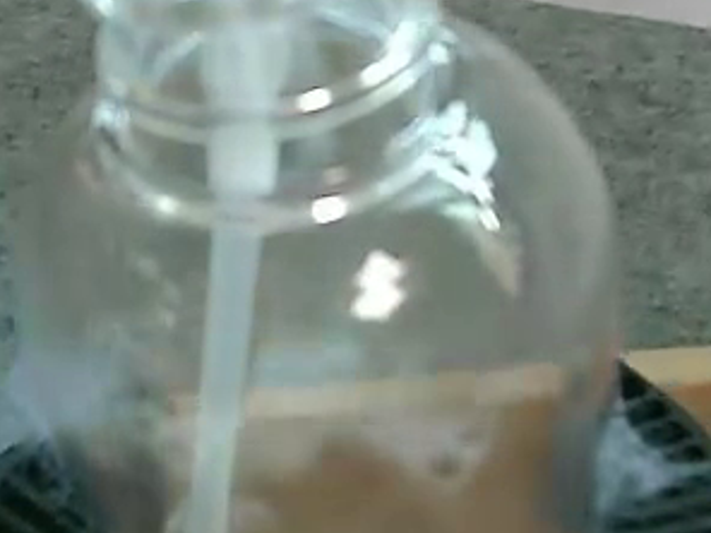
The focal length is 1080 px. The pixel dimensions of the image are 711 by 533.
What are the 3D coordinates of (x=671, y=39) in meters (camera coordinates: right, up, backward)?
(0.076, 0.056, -0.277)

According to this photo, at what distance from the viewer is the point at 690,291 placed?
8.52 inches

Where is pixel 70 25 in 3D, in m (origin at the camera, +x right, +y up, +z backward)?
(-0.076, 0.065, -0.284)

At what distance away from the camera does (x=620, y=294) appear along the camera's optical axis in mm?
210

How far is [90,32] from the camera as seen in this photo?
0.924ft

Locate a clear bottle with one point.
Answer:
[315, 380]

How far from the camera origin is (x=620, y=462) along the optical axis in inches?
4.34

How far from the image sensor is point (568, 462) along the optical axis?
0.110 metres

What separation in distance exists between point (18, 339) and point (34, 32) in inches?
4.40

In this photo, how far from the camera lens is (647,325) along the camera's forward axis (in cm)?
20.8

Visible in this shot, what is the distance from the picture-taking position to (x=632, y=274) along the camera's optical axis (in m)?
0.218

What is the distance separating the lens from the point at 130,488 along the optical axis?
4.35 inches
